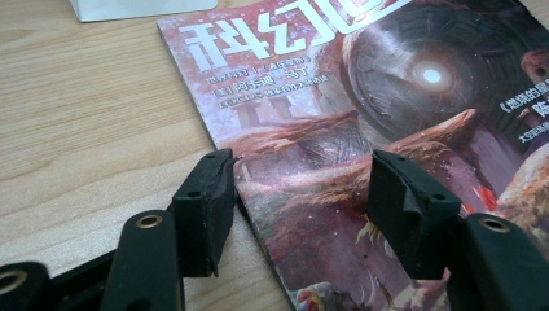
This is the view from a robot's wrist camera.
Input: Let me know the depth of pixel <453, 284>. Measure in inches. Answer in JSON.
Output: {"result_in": 2.5}
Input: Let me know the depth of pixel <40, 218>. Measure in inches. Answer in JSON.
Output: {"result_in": 3.8}
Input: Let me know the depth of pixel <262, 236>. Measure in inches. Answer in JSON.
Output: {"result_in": 3.9}
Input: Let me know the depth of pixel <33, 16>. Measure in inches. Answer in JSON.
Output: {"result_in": 6.3}
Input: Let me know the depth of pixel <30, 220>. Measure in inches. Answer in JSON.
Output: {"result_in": 3.7}
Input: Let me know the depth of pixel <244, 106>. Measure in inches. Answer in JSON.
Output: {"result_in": 5.2}
